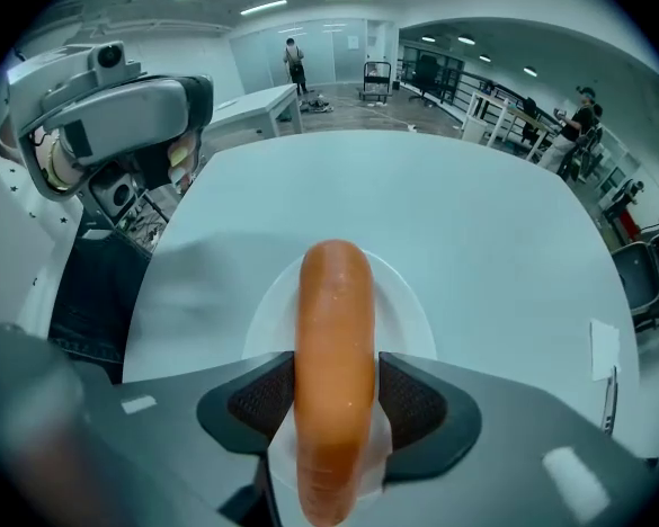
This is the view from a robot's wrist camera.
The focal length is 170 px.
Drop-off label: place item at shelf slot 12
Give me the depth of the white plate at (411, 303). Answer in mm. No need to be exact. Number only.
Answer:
116
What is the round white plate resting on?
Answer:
The plate is on the white table.
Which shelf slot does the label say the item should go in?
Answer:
It should go in shelf slot 12.
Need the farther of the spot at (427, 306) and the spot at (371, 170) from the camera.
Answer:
spot at (371, 170)
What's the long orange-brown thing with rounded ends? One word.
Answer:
Sausage
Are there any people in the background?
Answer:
Yes, there are a few.
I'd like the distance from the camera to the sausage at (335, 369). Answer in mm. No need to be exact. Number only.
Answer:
79
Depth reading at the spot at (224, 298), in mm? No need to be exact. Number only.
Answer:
136
